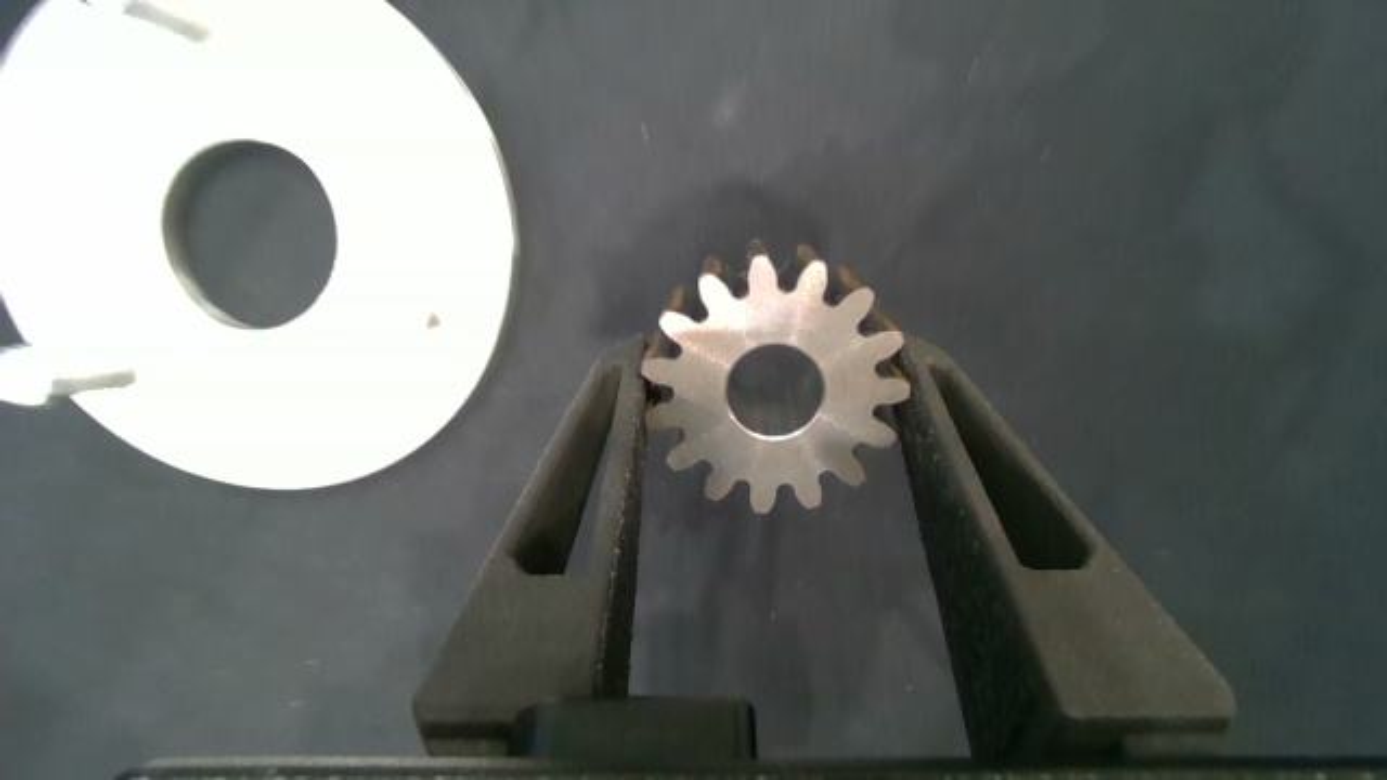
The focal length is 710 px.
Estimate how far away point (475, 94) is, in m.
0.18
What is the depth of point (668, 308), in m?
0.11
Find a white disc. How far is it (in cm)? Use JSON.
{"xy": [291, 404], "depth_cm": 19.2}
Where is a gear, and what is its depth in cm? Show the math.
Position in the image: (787, 317)
Edge pixels: (709, 462), (847, 294)
Apparent size = sqrt((847 - 709)^2 + (462 - 294)^2) = 217 px
Physical size: about 3.4 cm
Depth = focal length * physical size / apparent size = 710 * 3.4 / 217 = 11.1 cm
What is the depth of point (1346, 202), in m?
0.18
